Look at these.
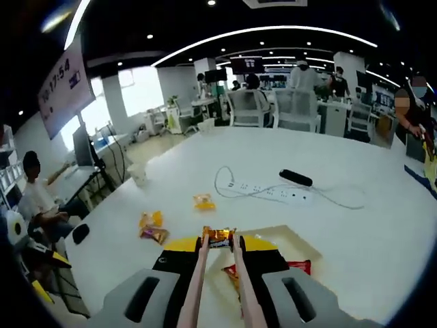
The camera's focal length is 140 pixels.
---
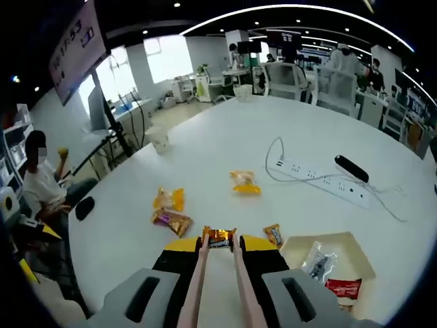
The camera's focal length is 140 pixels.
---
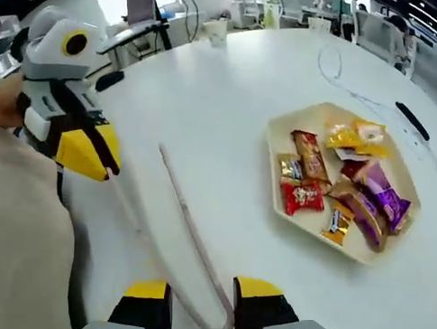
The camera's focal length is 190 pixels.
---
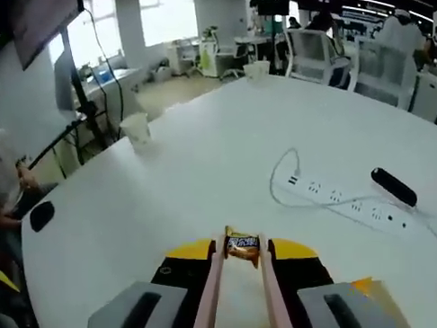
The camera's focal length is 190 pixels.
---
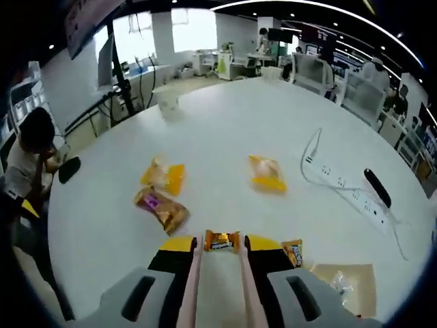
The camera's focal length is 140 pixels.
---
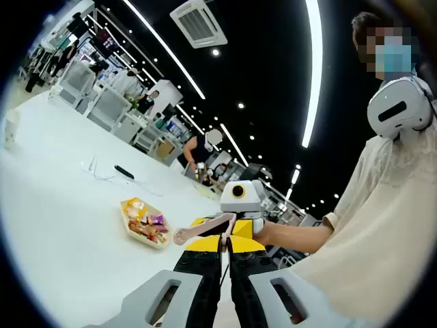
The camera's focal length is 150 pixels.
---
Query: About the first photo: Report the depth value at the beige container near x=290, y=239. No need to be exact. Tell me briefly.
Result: About 250 mm from the camera.
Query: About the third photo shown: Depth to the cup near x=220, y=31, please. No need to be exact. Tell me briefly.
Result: Its depth is about 503 mm.
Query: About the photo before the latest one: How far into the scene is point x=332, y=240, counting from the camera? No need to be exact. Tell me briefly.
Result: Roughly 145 mm from the viewpoint.
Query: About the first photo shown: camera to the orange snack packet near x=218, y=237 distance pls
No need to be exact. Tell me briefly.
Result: It's about 118 mm away.
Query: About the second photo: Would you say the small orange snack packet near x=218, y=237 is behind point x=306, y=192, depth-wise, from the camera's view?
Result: No.
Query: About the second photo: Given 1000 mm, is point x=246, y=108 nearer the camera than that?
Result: Yes.
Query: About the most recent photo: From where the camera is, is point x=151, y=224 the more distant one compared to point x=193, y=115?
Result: No.
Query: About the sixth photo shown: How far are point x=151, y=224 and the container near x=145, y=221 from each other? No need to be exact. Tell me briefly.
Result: Straight line: 30 mm.
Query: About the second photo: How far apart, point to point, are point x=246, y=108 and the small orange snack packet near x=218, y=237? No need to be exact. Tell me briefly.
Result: 659 mm
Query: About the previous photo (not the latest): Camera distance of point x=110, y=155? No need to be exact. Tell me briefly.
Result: It's 281 mm away.
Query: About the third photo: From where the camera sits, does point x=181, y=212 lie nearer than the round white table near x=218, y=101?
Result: Yes.
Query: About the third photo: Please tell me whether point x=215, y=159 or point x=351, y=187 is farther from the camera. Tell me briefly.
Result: Farther: point x=215, y=159
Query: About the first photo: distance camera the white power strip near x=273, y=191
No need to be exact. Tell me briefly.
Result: It's about 407 mm away.
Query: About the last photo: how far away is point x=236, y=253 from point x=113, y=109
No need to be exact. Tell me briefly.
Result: Close to 1860 mm.
